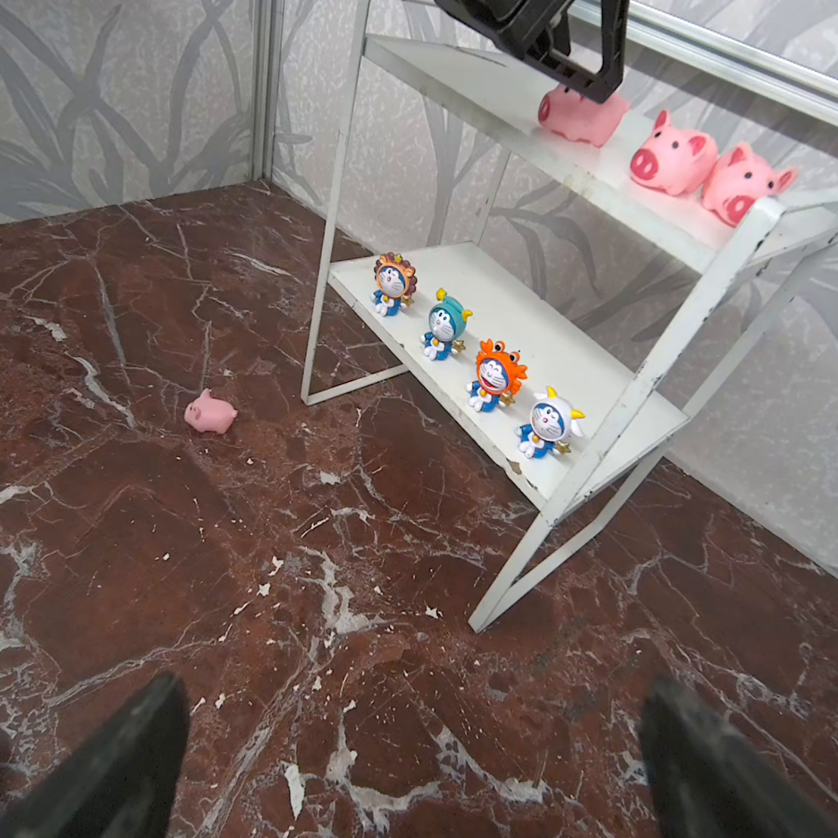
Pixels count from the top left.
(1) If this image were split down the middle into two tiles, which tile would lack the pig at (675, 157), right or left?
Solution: Left
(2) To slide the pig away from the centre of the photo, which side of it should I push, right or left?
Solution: Left
